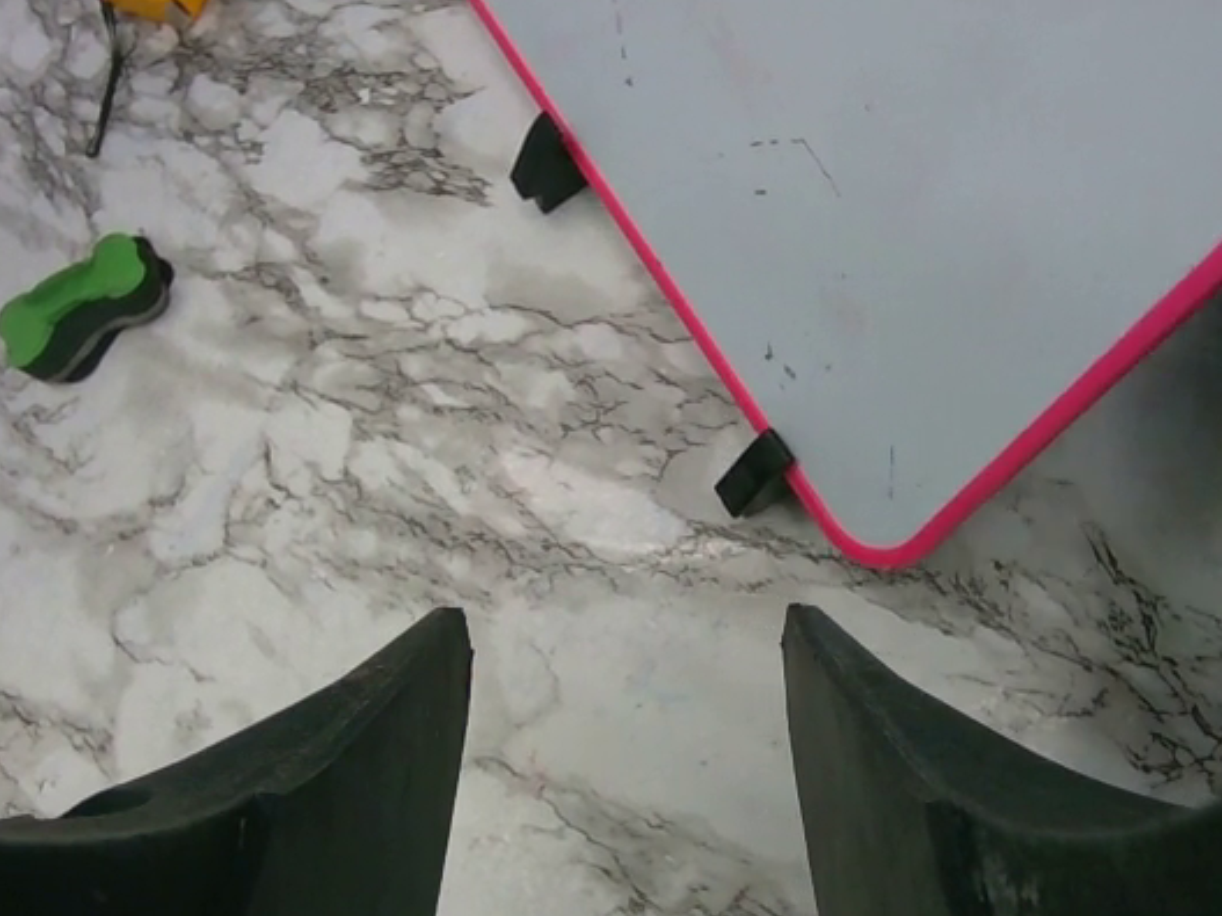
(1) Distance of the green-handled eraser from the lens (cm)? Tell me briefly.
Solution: Somewhere near 38.5 cm.
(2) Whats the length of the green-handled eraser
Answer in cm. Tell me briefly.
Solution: Somewhere around 7.6 cm.
